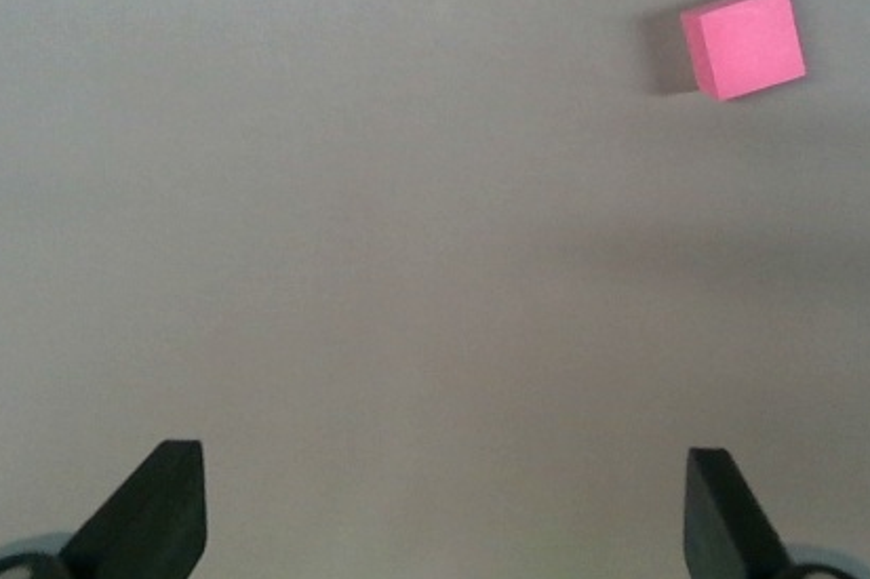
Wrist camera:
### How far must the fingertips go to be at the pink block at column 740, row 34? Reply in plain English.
The gap from the gripper tips to the pink block at column 740, row 34 is around 44 cm.

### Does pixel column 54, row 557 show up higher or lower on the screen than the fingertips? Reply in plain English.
In the image, pixel column 54, row 557 appears lower than the fingertips.

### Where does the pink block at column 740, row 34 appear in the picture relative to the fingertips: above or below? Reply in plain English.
The pink block at column 740, row 34 appears above the fingertips in the picture.

